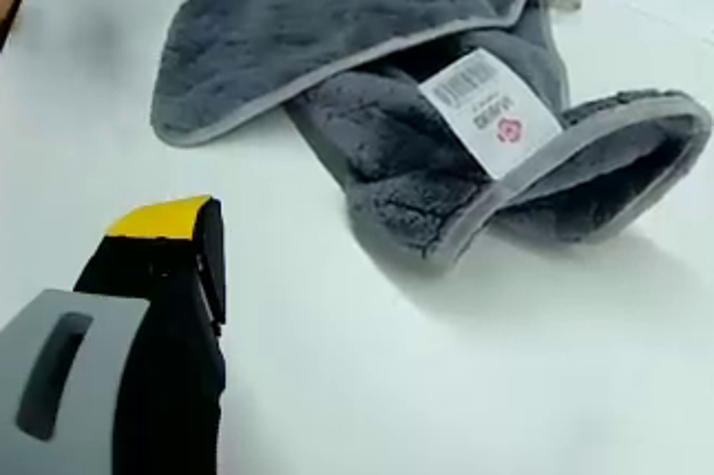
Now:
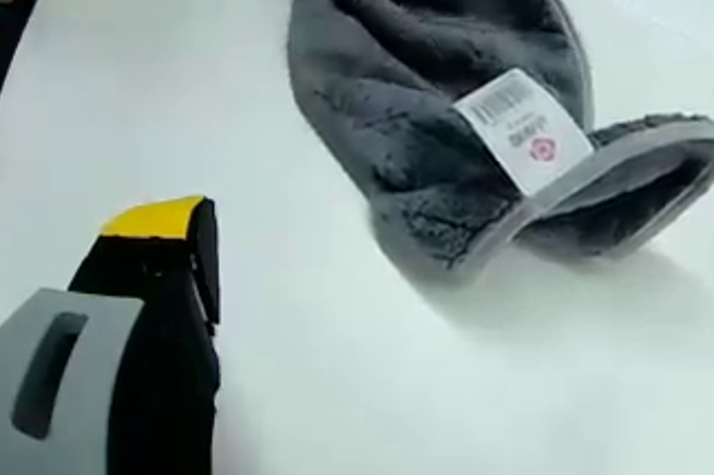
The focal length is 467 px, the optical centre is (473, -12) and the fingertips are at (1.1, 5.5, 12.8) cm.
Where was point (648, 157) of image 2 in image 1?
[623, 137]
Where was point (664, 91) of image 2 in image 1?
[640, 71]
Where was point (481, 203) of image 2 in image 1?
[450, 189]
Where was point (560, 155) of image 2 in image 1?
[526, 136]
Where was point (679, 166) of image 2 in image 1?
[658, 147]
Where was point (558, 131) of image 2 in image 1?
[524, 111]
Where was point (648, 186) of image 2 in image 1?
[627, 168]
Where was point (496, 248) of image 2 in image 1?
[467, 235]
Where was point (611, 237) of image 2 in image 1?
[589, 221]
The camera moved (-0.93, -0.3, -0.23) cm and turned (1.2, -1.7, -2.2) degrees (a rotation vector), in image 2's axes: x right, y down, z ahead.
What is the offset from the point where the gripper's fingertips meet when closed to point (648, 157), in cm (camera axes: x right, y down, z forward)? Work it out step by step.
Same point in image 1: (623, 137)
Lens distortion: too large to triangulate
Depth by eye: about 15.5 cm
Right of the camera: about 6.4 cm
Down from the camera: about 6.2 cm
From the fingertips = (right, down, depth) - fingertips = (6.4, 6.2, 15.5) - (1.1, 5.5, 12.8) = (5.3, 0.7, 2.7) cm
Between the fingers? no
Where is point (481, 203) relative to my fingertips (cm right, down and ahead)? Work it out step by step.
Same point in image 1: (450, 189)
Lens distortion: too large to triangulate
Depth by eye: about 16.4 cm
Right of the camera: about 0.3 cm
Down from the camera: about 8.2 cm
From the fingertips = (right, down, depth) - fingertips = (0.3, 8.2, 16.4) - (1.1, 5.5, 12.8) = (-0.8, 2.7, 3.6) cm
Between the fingers? no
